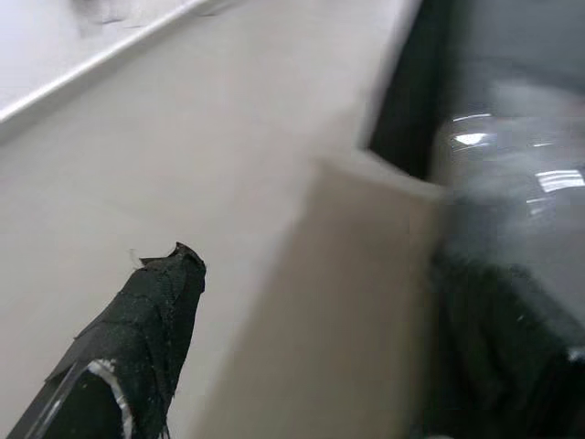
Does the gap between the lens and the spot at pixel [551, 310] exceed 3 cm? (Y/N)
Y.
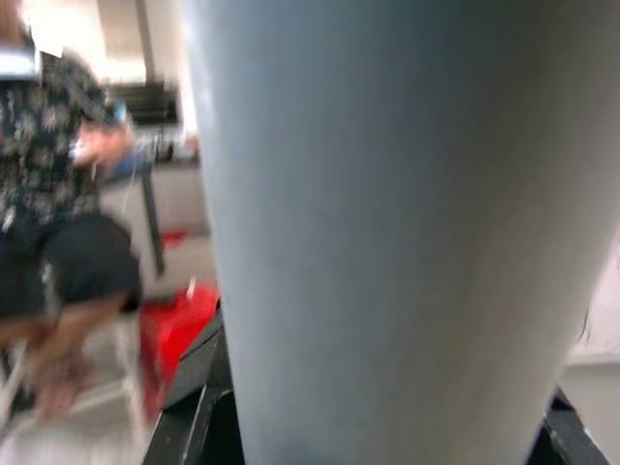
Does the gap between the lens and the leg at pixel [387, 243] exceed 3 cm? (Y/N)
Y.
